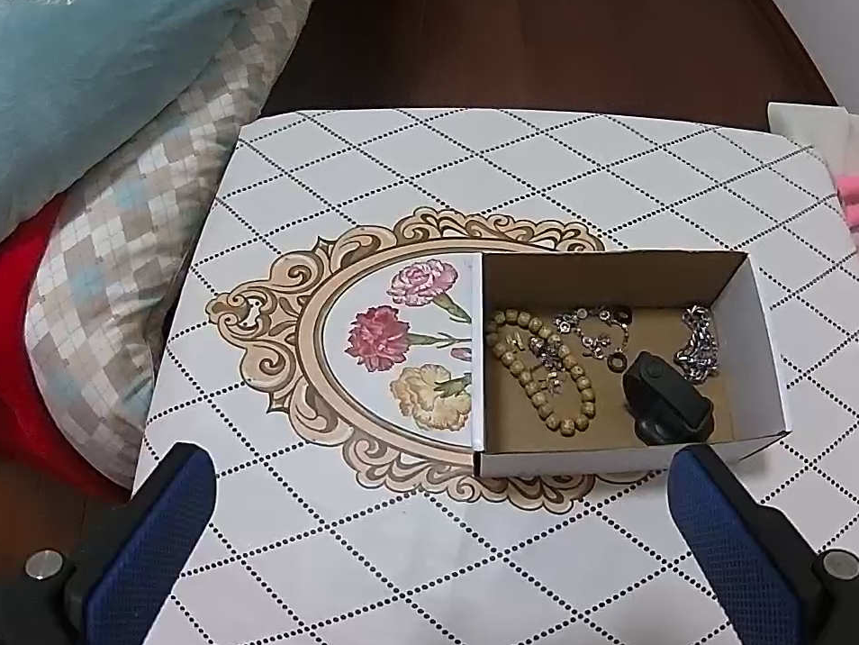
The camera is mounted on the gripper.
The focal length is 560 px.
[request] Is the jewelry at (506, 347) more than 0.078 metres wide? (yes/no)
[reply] no
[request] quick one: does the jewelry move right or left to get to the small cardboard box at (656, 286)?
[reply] right
